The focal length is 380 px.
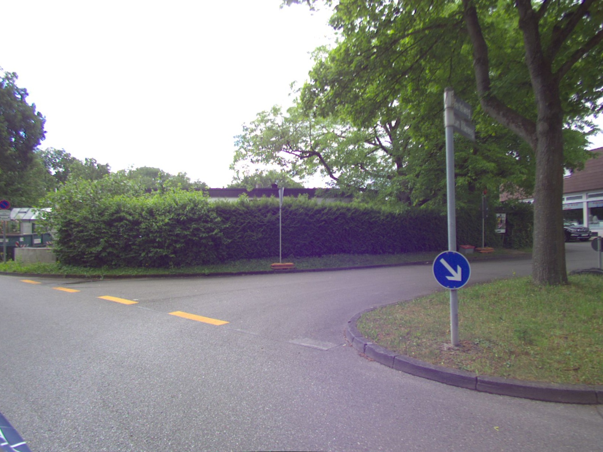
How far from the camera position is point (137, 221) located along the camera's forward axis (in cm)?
1335

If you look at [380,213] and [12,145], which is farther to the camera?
[12,145]

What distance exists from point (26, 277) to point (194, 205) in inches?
258

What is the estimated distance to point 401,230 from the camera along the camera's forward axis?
57.9ft

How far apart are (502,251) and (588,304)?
1500cm

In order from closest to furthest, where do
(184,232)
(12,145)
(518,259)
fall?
(184,232) → (518,259) → (12,145)

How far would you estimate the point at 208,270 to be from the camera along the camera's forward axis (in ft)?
44.1

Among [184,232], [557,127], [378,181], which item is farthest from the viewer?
[378,181]

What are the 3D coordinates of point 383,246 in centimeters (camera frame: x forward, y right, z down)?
(1739, 374, 90)

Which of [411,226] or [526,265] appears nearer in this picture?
[526,265]

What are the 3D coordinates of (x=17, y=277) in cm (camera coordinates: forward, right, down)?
(1336, -1041, 182)

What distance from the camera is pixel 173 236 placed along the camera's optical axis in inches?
525

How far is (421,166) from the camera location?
57.3 feet

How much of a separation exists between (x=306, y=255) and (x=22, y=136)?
37.2 metres

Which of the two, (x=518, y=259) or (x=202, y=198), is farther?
(x=518, y=259)

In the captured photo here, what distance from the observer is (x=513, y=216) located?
70.4 feet

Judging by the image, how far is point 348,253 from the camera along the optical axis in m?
16.7

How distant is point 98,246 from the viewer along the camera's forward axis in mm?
13357

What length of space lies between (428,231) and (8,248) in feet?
72.3

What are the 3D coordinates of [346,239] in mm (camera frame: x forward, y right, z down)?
(16525, 1942, 571)

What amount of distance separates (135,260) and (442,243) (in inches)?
554

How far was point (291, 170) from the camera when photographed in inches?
1027

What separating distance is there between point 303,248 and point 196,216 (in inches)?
181
